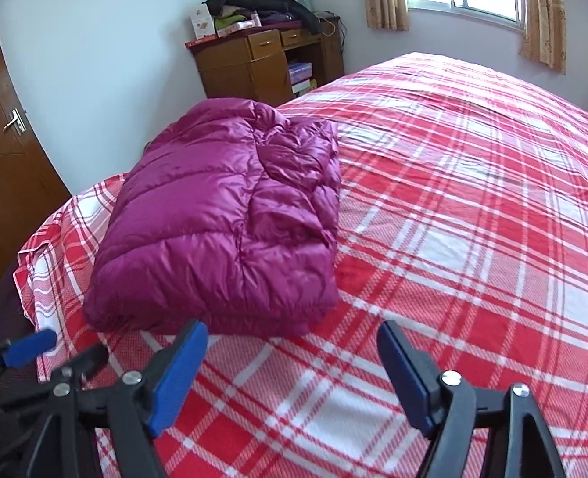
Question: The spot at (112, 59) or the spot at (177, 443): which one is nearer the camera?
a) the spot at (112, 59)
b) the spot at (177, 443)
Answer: b

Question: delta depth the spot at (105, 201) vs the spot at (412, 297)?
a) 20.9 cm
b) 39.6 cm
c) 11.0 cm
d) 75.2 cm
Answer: a

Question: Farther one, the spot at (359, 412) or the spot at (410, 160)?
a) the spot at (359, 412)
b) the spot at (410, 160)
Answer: b

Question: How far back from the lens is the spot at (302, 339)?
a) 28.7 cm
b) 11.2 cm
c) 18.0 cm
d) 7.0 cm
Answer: c

